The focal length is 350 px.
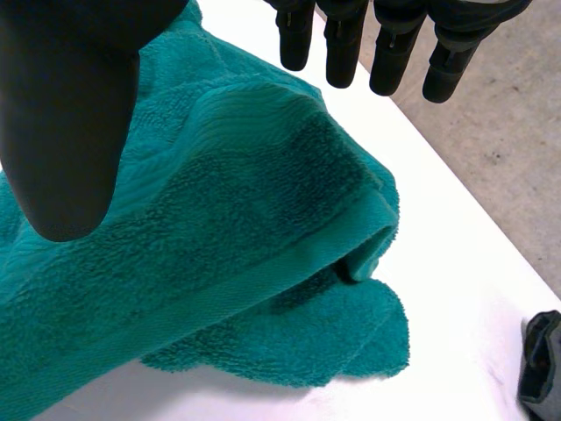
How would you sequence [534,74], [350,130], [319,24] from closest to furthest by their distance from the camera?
[350,130] → [534,74] → [319,24]

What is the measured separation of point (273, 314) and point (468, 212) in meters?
0.526

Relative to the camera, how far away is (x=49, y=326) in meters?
0.115

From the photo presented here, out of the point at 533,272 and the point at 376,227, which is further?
the point at 533,272

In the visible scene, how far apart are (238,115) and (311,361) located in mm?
123

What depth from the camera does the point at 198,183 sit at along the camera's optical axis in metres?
0.142

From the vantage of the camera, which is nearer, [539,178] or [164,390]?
[164,390]

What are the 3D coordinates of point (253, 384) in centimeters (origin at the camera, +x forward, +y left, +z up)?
(18.4, 1.3, -9.5)

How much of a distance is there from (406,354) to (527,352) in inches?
9.57

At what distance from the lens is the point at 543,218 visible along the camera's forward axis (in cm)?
59.5

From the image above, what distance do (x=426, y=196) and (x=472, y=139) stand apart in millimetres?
241

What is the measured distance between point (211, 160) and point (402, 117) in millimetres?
649

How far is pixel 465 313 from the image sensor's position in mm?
361

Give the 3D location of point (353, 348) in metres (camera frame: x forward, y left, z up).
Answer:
(0.186, -0.041, -0.076)

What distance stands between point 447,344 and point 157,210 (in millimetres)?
293

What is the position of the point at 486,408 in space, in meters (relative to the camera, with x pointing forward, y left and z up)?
(0.287, -0.175, -0.168)

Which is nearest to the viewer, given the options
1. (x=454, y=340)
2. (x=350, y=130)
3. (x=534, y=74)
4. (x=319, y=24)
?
(x=454, y=340)

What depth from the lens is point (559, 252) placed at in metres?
0.586

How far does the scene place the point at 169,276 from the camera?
0.433 feet

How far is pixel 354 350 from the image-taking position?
187mm

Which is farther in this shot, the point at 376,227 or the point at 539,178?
the point at 539,178

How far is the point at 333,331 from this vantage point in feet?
0.606

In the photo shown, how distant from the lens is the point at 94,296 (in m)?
0.122
